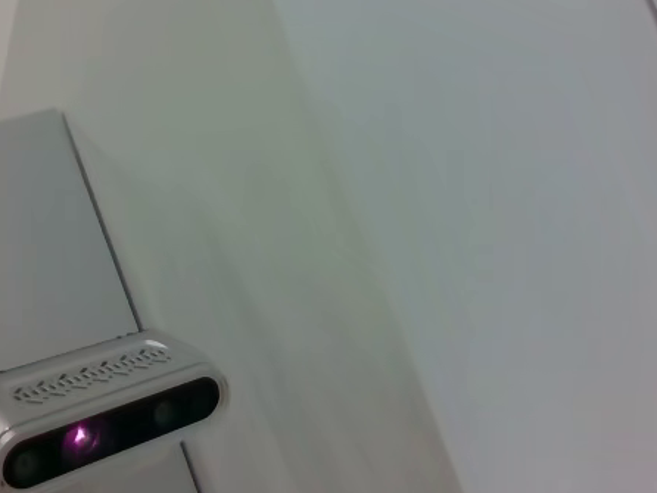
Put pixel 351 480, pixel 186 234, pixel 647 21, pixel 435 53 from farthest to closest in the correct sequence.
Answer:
pixel 186 234, pixel 351 480, pixel 435 53, pixel 647 21

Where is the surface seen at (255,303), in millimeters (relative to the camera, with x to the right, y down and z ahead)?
(-107, 84, 1304)

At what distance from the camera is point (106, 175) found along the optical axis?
66.13 inches

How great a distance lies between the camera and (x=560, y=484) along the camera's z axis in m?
0.690

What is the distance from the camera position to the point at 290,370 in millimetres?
1264

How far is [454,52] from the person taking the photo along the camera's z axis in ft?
2.149

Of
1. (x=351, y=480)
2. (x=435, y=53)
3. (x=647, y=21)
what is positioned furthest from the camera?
(x=351, y=480)

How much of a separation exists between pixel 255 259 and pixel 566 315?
695mm

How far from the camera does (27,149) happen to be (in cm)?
176.2

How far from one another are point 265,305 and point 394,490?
1.051 feet

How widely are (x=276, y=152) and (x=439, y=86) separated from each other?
47.9cm

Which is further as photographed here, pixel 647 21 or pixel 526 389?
pixel 526 389

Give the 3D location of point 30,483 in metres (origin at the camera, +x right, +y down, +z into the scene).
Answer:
(-0.078, 0.062, 0.235)

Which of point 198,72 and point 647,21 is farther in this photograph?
point 198,72

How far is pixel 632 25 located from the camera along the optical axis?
0.527 metres

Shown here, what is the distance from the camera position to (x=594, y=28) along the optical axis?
548 millimetres

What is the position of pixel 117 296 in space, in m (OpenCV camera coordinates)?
(-0.409, 0.097, 1.720)

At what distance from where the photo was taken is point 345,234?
105.3 centimetres

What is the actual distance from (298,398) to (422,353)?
498mm

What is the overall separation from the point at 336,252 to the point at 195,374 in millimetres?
828

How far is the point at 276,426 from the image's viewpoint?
4.425 ft

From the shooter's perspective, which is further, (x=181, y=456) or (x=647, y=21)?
(x=181, y=456)

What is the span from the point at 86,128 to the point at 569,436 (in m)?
1.280
